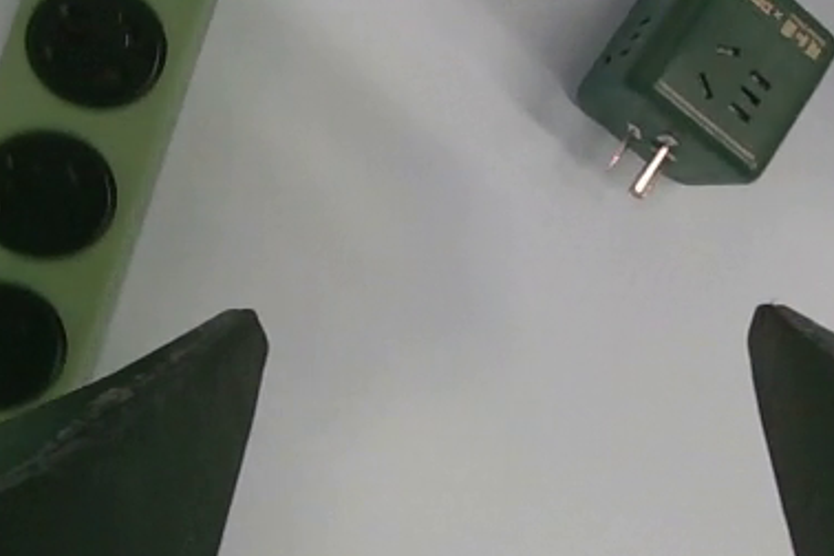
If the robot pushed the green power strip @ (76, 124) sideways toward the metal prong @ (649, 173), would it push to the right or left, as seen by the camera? Right.
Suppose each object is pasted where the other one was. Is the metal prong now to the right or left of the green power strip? Left.
